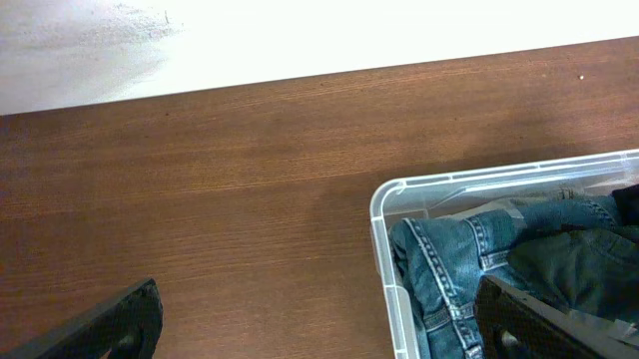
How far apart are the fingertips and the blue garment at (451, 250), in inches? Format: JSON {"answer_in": 9.6}
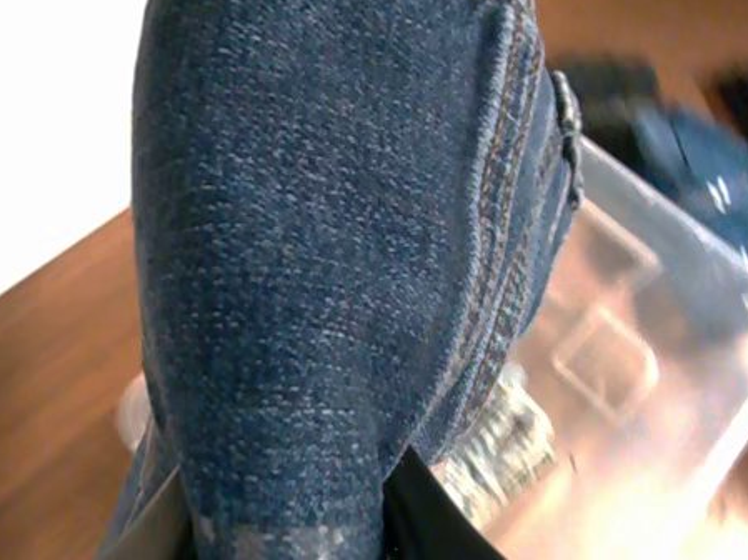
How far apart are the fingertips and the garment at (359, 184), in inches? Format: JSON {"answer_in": 1.9}
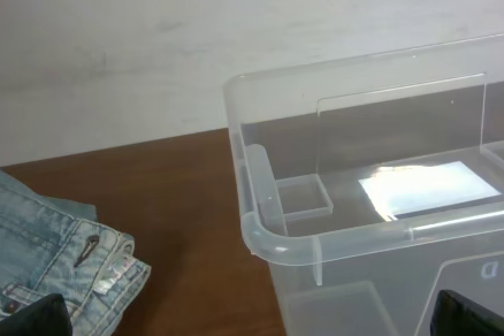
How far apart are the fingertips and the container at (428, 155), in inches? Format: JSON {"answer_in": 16.8}
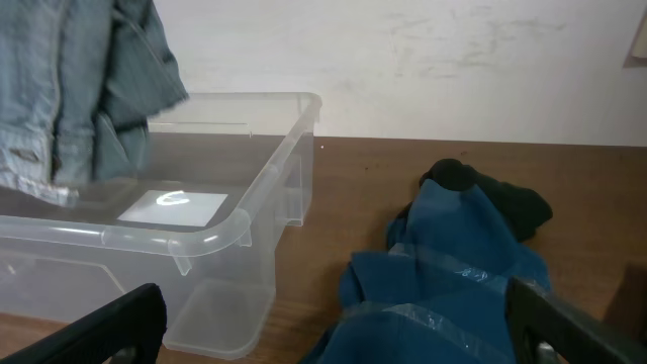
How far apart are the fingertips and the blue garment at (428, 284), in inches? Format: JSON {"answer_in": 6.2}
